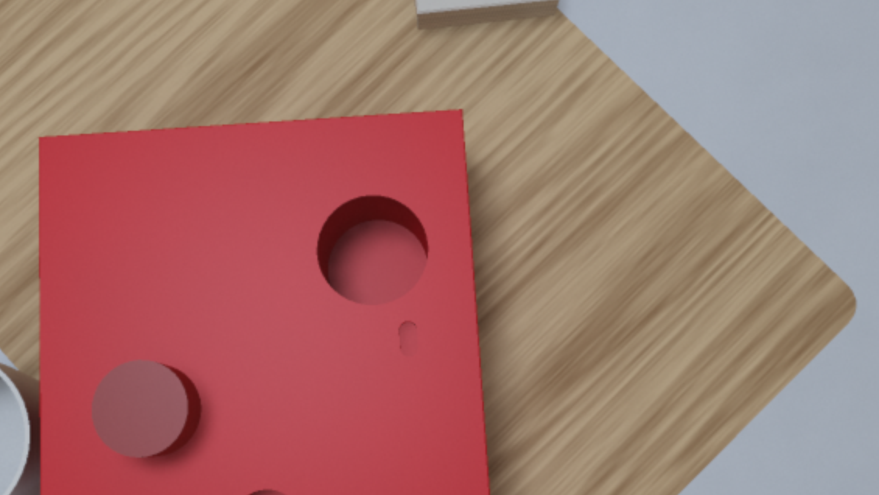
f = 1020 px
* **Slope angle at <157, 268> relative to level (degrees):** 0
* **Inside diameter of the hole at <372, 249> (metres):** 0.04
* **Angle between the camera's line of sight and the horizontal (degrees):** 79
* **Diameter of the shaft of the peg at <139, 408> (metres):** 0.03
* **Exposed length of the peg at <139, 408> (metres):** 0.02
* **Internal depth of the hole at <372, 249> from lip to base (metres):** 0.04
